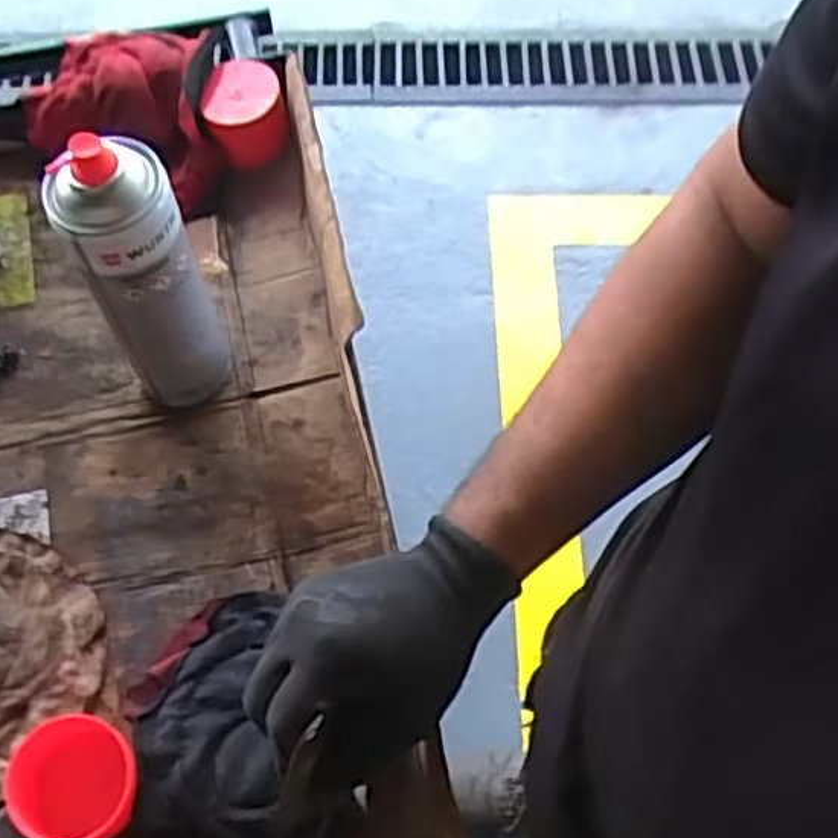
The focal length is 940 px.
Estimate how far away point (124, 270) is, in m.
0.534
